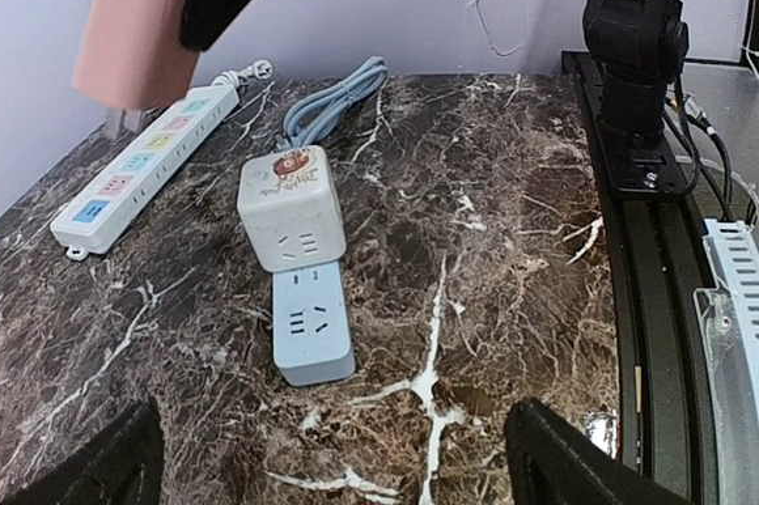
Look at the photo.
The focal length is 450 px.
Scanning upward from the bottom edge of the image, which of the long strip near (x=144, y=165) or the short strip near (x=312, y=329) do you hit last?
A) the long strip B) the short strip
A
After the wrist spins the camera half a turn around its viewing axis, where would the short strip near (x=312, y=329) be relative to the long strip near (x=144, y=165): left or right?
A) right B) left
B
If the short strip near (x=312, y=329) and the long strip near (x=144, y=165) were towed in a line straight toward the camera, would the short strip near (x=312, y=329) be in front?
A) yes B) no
A
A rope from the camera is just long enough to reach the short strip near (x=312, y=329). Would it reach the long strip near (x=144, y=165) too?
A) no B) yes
A
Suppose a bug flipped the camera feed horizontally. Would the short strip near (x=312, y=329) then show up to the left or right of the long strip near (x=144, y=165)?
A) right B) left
B
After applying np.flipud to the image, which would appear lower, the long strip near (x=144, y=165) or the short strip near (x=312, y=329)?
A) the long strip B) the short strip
A
